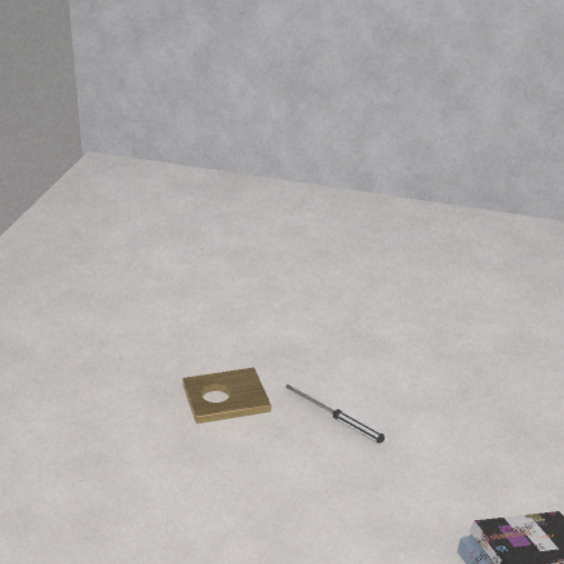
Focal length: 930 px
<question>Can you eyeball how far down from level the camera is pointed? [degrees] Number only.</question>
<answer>32</answer>
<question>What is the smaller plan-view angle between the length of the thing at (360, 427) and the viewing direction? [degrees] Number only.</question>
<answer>52</answer>
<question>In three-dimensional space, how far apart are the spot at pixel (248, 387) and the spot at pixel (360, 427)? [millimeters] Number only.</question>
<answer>144</answer>
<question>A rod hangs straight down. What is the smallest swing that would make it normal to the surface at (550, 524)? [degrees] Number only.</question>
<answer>14</answer>
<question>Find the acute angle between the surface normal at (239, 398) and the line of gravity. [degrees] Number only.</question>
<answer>0</answer>
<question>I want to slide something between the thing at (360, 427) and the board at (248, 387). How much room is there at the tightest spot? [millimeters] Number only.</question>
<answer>28</answer>
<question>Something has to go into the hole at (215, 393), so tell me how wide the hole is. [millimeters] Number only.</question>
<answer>35</answer>
